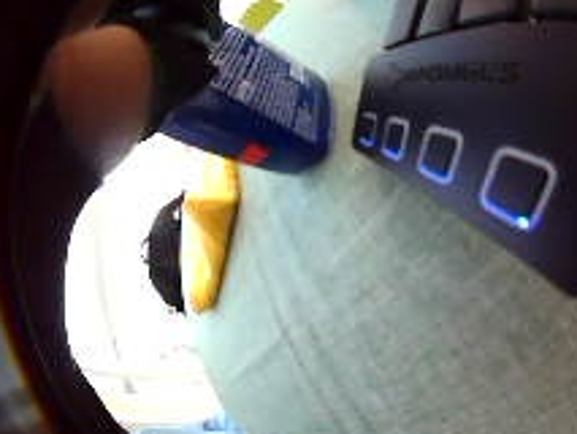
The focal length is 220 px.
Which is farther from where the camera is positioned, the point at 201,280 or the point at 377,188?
the point at 201,280

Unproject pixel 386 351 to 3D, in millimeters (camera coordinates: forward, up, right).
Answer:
(78, -59, 36)

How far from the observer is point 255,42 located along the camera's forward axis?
0.336 feet

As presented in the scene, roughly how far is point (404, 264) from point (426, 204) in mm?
26

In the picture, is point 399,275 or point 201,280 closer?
point 399,275

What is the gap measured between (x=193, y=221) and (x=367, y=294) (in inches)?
7.79

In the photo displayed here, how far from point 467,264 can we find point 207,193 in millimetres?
223

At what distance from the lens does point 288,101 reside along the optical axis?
0.369 ft

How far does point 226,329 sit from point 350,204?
0.207m

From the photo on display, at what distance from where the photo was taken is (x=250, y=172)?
220mm

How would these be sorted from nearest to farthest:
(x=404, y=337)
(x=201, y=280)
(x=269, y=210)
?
(x=404, y=337), (x=269, y=210), (x=201, y=280)

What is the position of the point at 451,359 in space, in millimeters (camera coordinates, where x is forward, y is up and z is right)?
(55, -56, 53)

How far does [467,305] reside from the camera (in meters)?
0.056

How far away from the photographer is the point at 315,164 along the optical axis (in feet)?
0.440

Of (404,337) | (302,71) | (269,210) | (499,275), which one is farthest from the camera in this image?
(269,210)

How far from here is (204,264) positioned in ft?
0.789

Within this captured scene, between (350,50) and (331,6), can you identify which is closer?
(350,50)

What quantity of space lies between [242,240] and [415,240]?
0.531ft

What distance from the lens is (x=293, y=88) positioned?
11.6 centimetres

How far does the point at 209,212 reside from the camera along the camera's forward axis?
0.724ft

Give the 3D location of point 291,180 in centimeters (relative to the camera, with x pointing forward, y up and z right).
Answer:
(15.6, 2.5, 0.2)

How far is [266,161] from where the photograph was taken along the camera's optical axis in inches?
4.80

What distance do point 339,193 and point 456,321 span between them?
0.083 meters
